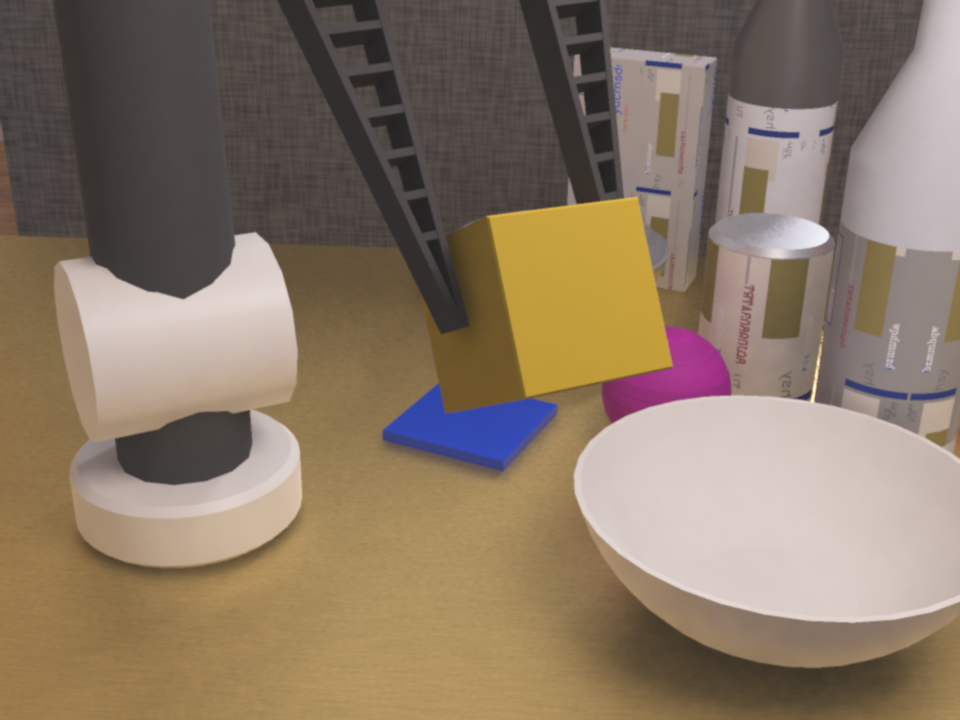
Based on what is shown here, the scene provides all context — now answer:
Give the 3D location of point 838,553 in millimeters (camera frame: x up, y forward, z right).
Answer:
(-96, 609, 178)

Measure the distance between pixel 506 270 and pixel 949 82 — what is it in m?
0.406

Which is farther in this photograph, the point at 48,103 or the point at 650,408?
the point at 48,103

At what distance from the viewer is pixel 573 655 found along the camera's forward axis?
54.4 cm

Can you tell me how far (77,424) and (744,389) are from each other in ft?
1.312

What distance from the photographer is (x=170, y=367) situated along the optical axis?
1.849 ft

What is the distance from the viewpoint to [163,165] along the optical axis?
1.793ft

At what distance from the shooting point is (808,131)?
0.851 meters

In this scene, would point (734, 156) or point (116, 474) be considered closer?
point (116, 474)

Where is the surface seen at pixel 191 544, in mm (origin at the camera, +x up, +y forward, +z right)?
(-89, 591, -139)

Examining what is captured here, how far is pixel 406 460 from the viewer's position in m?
0.698

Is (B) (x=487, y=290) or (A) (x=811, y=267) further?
(A) (x=811, y=267)

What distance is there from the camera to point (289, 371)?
59.6 centimetres

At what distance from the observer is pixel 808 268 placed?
2.323 ft

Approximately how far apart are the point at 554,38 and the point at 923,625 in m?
0.317

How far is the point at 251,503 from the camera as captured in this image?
0.599 meters

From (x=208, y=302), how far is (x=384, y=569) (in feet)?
0.508

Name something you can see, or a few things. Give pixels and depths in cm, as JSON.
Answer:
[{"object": "bowl", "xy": [778, 526], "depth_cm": 62.7}, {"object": "can", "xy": [767, 301], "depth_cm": 71.4}]
